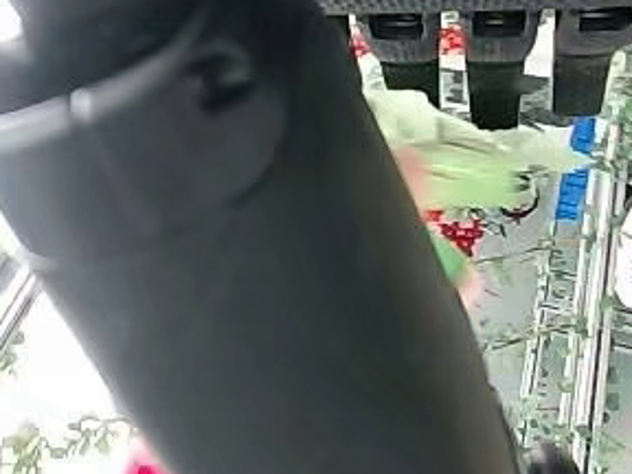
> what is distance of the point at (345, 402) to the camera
6.6 cm
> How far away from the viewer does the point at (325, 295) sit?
6.2 cm
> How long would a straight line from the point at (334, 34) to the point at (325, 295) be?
2.4 cm
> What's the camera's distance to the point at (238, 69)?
5.4 cm
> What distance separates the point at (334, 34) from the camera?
6.1 cm
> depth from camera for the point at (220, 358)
6.3 cm
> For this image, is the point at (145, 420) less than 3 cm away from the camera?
no
